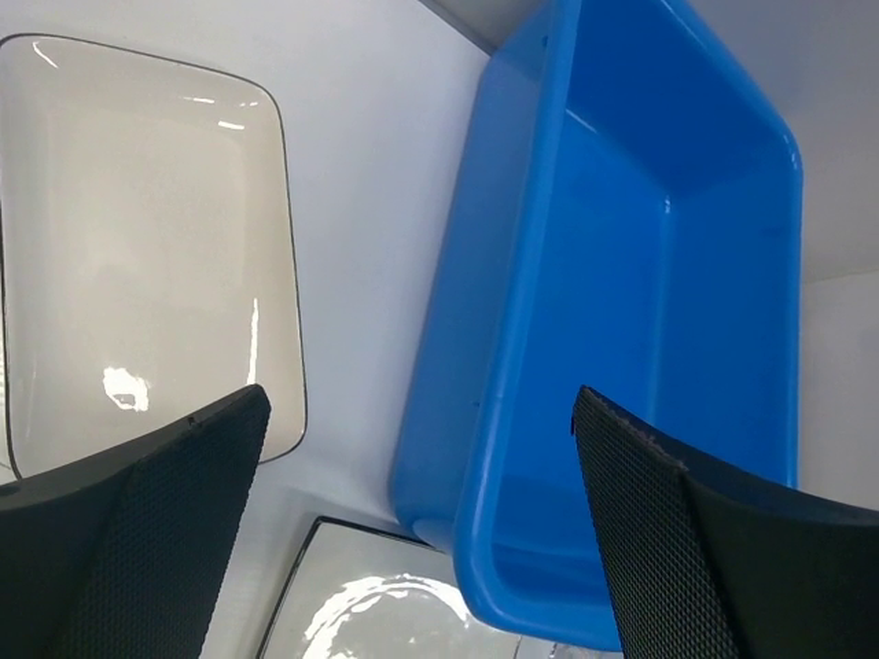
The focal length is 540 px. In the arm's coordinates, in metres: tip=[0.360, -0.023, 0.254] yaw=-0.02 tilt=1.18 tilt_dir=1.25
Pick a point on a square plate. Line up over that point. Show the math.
Square plate: pixel (151, 302)
Spot straight below the gripper: (209, 420)
Offset right in the picture ≈ -0.040 m
Offset up in the picture ≈ 0.069 m
Picture right, in the arm's axes = (cos(yaw), sin(yaw)) = (cos(-0.02), sin(-0.02)) = (1.000, -0.020)
Picture up, in the arm's axes = (-sin(yaw), cos(yaw)) = (0.020, 1.000)
Move = offset right × picture right + offset up × picture up = -0.040 × (1.000, -0.020) + 0.069 × (0.020, 1.000) = (-0.039, 0.070) m
Target = tip + move = (0.360, -0.023) + (-0.039, 0.070) = (0.321, 0.047) m
Length of the move = √((-0.039)² + 0.070²) = 0.080 m
Lined up already (within 0.02 m)? 0.080 ≥ 0.02, so no
